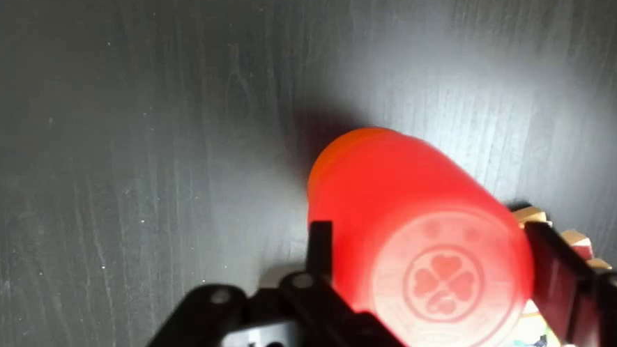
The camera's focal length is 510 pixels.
Q: Find the distance between the pink cup at x=440, y=288 and the camera. [metres] Leave out the unit.
A: 0.143
Q: The spot at pixel x=486, y=10 and the spot at pixel x=496, y=281: which one is nearer to the camera?
A: spot at pixel x=496, y=281
Q: From the camera's point of view, is the spot at pixel x=61, y=175 more than 0.47 m away? Answer yes or no.
A: No
Q: How far is the spot at pixel x=282, y=345 from where the picture was taken? [metres] Leave out the unit.
A: 0.116
